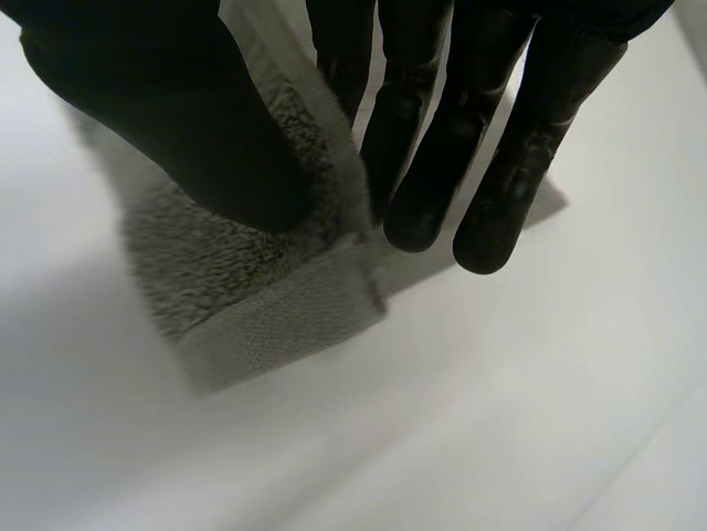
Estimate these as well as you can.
Along the camera's viewing axis, the spot at [519, 443] is 34 cm out.
Weighing the spot at [21, 365] against the spot at [690, 131] for camera distance, the nearer is the spot at [21, 365].
The depth of the spot at [645, 66] is 48 cm.
